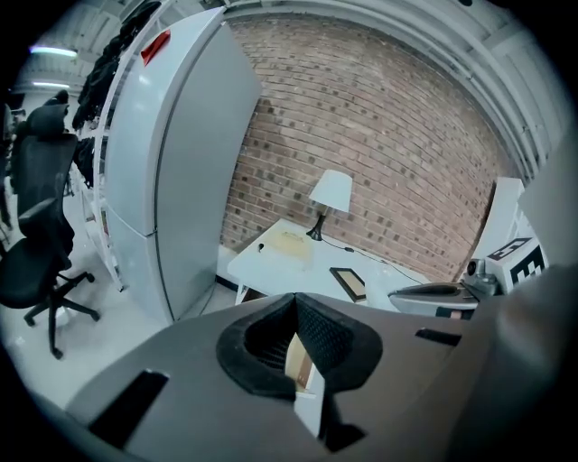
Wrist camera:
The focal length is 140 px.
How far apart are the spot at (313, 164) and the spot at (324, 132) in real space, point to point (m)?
0.211 m
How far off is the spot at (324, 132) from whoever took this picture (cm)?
69.6 cm
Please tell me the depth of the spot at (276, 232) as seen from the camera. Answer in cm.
51.8 cm
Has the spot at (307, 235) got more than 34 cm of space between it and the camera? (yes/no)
Yes
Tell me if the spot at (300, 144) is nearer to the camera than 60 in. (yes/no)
Yes
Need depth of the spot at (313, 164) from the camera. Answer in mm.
763 mm
